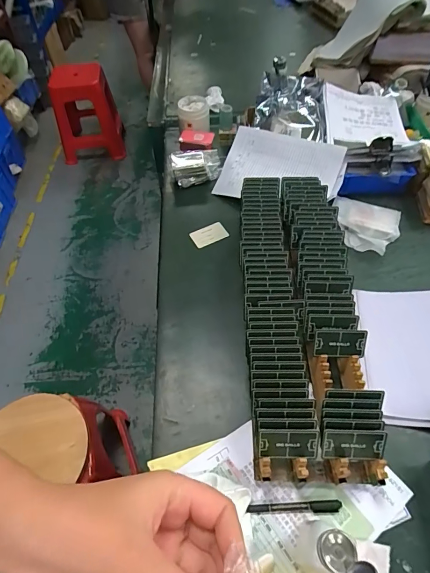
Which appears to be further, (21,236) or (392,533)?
(21,236)

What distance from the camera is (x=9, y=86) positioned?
2.083 m

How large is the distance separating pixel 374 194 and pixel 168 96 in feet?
2.633

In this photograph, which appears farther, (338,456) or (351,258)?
(351,258)

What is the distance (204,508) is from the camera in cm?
22.6

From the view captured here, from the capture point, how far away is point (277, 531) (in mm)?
523

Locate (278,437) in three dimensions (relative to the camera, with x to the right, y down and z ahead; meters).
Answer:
(0.088, 0.209, 0.501)

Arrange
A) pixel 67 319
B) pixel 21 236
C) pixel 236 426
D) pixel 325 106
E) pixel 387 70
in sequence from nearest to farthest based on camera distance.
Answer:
pixel 236 426
pixel 325 106
pixel 387 70
pixel 67 319
pixel 21 236

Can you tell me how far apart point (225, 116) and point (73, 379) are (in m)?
1.157

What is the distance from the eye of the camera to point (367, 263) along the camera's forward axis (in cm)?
79.2

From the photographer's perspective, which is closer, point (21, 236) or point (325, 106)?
point (325, 106)

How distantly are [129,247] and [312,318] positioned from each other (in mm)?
1500

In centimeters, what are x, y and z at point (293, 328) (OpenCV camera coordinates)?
(12.9, 6.9, 58.7)

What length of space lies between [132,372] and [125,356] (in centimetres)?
8.0

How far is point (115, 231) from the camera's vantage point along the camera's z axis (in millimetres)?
1926

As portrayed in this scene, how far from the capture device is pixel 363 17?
1.144m

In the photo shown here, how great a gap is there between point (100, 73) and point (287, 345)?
2.439m

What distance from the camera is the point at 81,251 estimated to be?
185.6 centimetres

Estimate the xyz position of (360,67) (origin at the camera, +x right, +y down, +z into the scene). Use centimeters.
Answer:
(48.0, -72.4, 113.9)

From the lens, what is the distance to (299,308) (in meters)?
0.617

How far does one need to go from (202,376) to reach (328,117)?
77.2 centimetres

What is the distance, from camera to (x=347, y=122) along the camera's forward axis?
95.4cm

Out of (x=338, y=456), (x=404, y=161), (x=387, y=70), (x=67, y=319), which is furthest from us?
(x=67, y=319)
